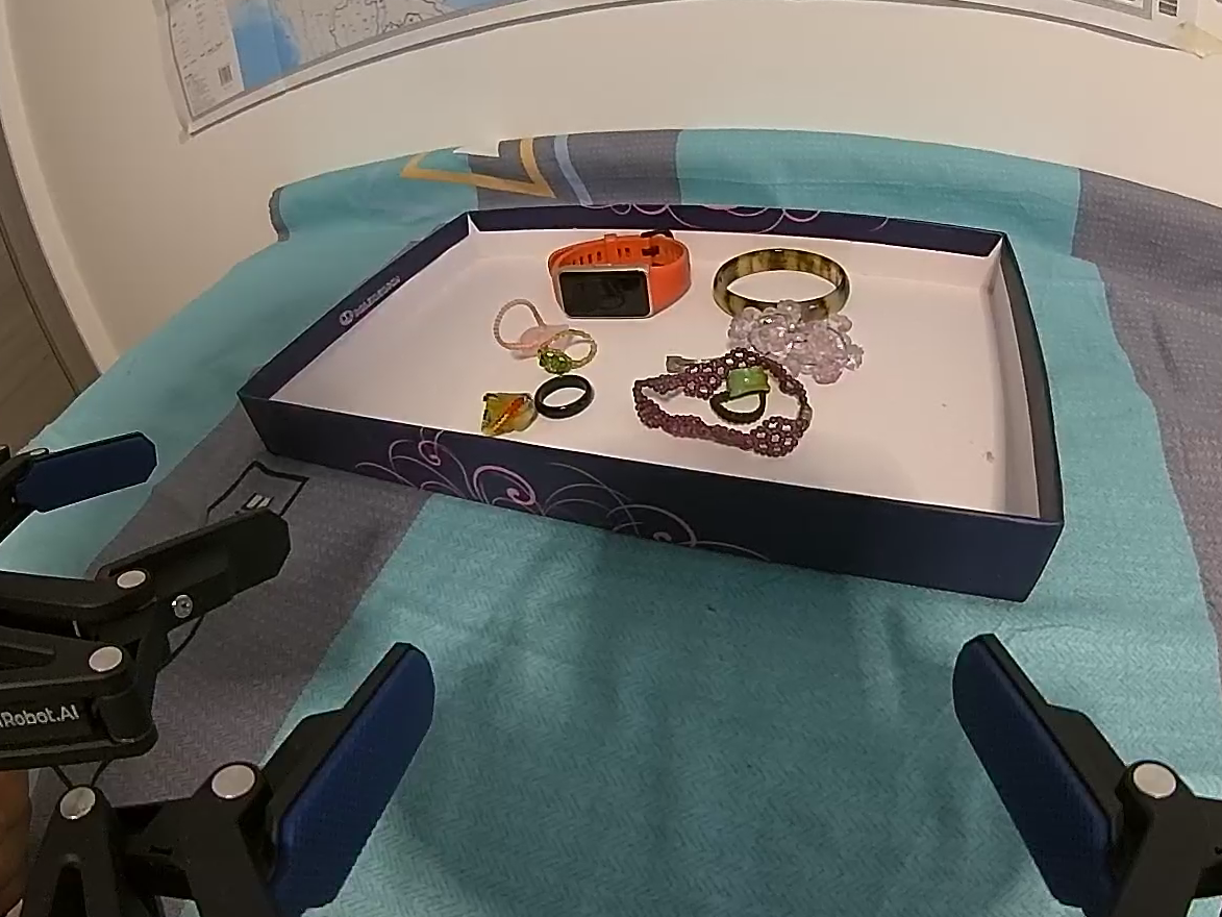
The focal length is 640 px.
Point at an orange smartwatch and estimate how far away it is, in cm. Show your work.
Pixel: (619, 273)
Opposite edges: (551, 279), (690, 272)
Apparent size = √((690 - 551)² + (279 - 272)²) = 139 px
Actual size ≈ 6.3 cm
Distance = focal length · actual size / apparent size = 640 · 6.3 / 139 = 29.0 cm
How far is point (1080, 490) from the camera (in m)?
0.182
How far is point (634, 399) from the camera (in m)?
0.230
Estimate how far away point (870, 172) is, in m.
0.347
